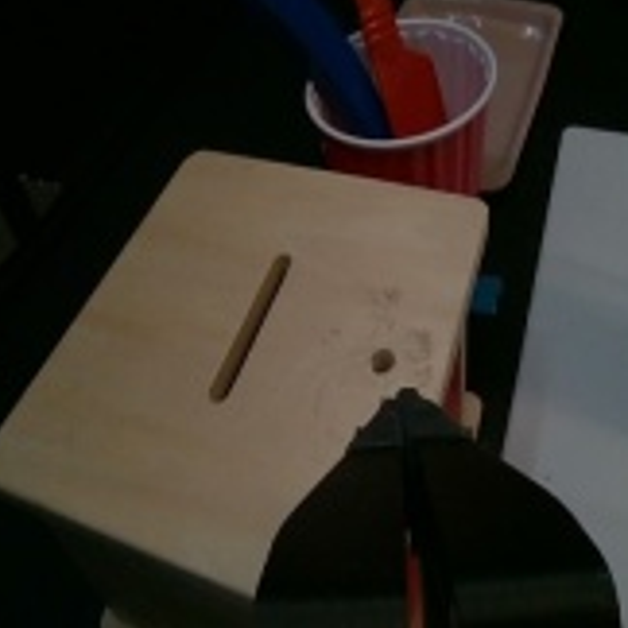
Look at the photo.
Query: I want the one farther from the camera, point 397,199 or point 122,238.
[1] point 122,238 [2] point 397,199
Result: 1
Query: Please report the distance between the lens and point 319,552.
[1] 6.5 inches [2] 3.2 inches [3] 13.2 inches [4] 1.6 inches
Result: 2
Query: between point 366,153 and point 52,203 which is further from camera
[1] point 52,203 [2] point 366,153
Result: 1
Query: Checking: how far is point 366,153 from point 366,389?
[1] 2.0 inches [2] 4.3 inches
Result: 2
Query: What's the camera's distance to point 207,315?
[1] 19.3 inches [2] 40.3 inches [3] 9.3 inches
Result: 3
Query: Could you estimate how far point 366,389 is from the camera?
[1] 8.0 inches [2] 12.6 inches
Result: 1
Query: Measure point 122,238 to point 52,203, straight line.
[1] 2.6 inches [2] 1.2 inches
Result: 1
